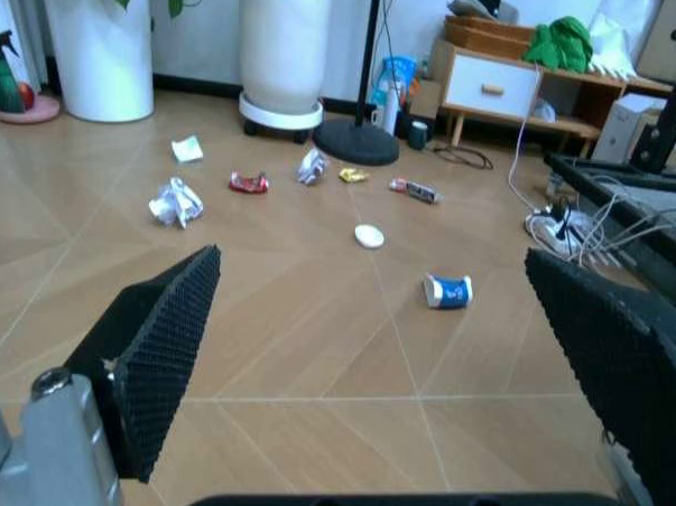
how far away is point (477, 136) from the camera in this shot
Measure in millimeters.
It's 2265 mm away.
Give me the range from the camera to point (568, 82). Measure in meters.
The camera is 2.194 m from point (568, 82).
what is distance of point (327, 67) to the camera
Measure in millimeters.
2070 mm from the camera.
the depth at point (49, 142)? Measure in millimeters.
1307 mm or so.
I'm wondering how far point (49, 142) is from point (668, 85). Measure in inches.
Roughly 121.7 in.
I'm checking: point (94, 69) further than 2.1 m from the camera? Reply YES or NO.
NO.
